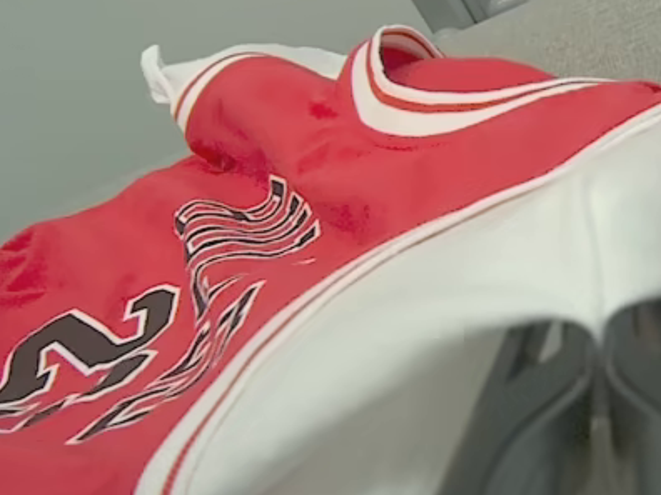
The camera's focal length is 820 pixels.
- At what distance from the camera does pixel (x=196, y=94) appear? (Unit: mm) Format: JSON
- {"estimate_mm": 382}
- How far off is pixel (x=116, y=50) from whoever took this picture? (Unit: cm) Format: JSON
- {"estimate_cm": 79.0}
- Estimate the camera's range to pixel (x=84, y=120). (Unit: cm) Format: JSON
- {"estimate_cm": 84.7}
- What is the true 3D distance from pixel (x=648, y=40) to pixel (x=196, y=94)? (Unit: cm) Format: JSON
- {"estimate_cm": 19.5}
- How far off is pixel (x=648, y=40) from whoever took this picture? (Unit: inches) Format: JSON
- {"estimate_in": 11.7}
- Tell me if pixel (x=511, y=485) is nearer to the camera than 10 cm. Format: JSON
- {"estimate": true}
